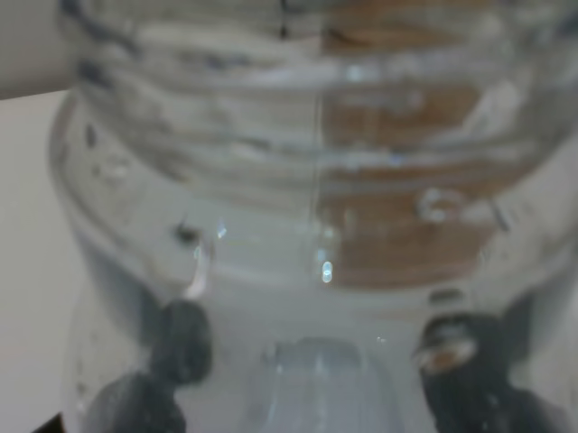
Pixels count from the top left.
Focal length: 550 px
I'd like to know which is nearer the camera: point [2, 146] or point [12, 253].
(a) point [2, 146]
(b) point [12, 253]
(b)
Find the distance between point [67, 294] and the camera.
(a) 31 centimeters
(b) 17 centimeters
(b)
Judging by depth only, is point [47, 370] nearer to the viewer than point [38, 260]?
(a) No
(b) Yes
(b)
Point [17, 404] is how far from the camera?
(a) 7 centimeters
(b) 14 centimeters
(b)
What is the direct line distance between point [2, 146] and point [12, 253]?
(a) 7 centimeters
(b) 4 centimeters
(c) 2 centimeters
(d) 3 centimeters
(a)
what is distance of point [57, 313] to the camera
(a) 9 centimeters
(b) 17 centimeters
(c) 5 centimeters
(b)
